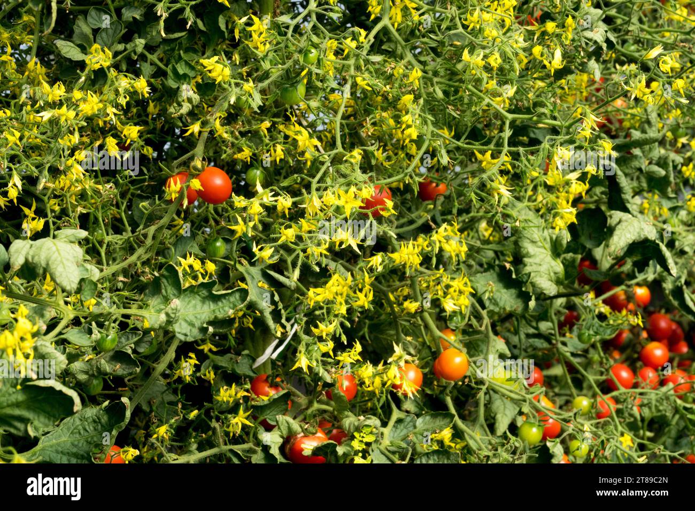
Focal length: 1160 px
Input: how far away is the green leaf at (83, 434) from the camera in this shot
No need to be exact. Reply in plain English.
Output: Depth: 812 millimeters.
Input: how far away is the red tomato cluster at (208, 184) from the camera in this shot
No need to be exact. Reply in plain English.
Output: Depth: 869 millimeters.
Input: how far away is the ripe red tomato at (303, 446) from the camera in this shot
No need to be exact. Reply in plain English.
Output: Depth: 864 millimeters.
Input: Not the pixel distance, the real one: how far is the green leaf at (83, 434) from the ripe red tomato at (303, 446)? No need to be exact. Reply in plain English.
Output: 163 millimeters or so.
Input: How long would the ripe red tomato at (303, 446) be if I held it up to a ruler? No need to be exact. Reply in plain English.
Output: I'd guess 33 millimeters.
